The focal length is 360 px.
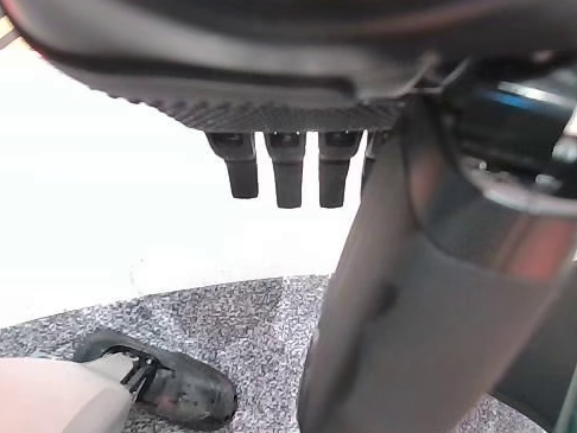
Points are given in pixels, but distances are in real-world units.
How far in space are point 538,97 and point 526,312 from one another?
0.041 meters

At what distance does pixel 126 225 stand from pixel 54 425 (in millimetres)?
344

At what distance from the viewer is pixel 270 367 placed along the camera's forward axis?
1.569 ft

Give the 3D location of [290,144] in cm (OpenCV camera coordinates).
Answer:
(0.1, -2.7, 13.4)

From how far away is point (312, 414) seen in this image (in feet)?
0.320

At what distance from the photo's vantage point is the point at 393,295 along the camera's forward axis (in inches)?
2.86

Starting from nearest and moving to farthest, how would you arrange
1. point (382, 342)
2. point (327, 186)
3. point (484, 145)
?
point (484, 145), point (382, 342), point (327, 186)

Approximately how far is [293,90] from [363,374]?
0.064 metres

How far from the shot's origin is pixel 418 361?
0.077m

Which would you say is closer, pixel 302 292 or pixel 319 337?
pixel 319 337

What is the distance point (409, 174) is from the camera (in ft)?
0.203

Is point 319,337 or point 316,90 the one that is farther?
point 319,337

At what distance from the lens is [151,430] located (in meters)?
0.436

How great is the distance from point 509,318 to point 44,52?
9.7 cm

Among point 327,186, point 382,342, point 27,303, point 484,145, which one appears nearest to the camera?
point 484,145

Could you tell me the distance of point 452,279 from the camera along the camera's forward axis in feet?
0.220

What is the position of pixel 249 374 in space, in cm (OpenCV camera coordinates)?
(-4.9, 20.6, 47.2)

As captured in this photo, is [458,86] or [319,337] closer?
[458,86]

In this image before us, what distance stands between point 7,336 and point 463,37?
21.83 inches

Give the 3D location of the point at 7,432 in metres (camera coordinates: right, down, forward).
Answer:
(-0.128, 0.099, 0.173)

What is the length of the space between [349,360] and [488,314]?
0.032 meters

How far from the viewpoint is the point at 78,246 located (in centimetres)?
49.3

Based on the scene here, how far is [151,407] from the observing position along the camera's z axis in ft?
1.375
